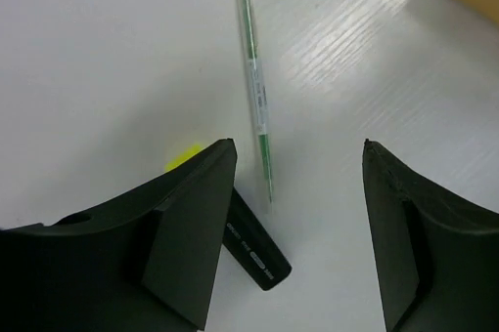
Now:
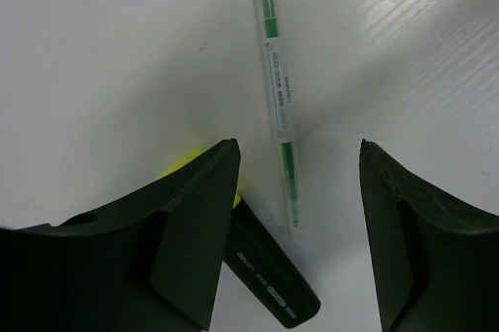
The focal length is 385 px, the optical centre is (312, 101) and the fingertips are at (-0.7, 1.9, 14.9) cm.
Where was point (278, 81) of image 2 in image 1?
[258, 89]
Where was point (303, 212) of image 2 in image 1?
[277, 190]
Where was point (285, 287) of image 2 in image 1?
[264, 253]
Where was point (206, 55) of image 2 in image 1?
[205, 72]
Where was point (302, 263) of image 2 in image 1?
[276, 233]
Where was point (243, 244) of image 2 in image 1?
[231, 216]
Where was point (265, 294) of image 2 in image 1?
[248, 259]
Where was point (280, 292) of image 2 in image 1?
[260, 256]
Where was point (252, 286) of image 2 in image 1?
[237, 253]
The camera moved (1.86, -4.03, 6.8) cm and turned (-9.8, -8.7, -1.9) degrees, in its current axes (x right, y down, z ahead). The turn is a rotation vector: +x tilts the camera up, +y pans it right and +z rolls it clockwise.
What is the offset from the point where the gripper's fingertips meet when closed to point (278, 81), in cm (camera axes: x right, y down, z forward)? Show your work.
In image 1: (258, 89)
Lens distortion: small
With the camera's turn undone = (258, 89) rotated by (9.8, 8.7, 1.9) degrees = (318, 22)
Shift in y = 22 - 81 = -59 px
Pixels from centre = 22 - 101 = -79 px
Depth = (focal length * move down - pixels from centre * move ahead) / shift = (385 * (-4.03) - (-79) * 6.8) / (-59) = (-1551.55 - (-537.2)) / (-59) = -1014.35 / (-59) = 17.2 cm
Right of the camera = (x - centre x) * depth / focal length = (278 - 312) * 17.2 / 385 = -1.5 cm
Down from the camera = (y - centre y) * depth / focal length = (81 - 101) * 17.2 / 385 = -0.9 cm
From the fingertips = (right, down, depth) - fingertips = (-1.5, -0.9, 17.2) - (-0.7, 1.9, 14.9) = (-0.8, -2.8, 2.3) cm
Between the fingers? no
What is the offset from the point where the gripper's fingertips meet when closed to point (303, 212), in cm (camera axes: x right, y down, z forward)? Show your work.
In image 1: (277, 190)
Lens distortion: small
With the camera's turn undone = (277, 190) rotated by (9.8, 8.7, 1.9) degrees = (334, 122)
Shift in y = 122 - 212 = -90 px
Pixels from centre = 122 - 101 = 21 px
Depth = (focal length * move down - pixels from centre * move ahead) / shift = (385 * (-4.03) - 21 * 6.8) / (-90) = (-1551.55 - 142.8) / (-90) = -1694.35 / (-90) = 18.8 cm
Right of the camera = (x - centre x) * depth / focal length = (303 - 312) * 18.8 / 385 = -0.4 cm
Down from the camera = (y - centre y) * depth / focal length = (212 - 101) * 18.8 / 385 = 5.4 cm
From the fingertips = (right, down, depth) - fingertips = (-0.4, 5.4, 18.8) - (-0.7, 1.9, 14.9) = (0.3, 3.5, 3.9) cm
Between the fingers? no
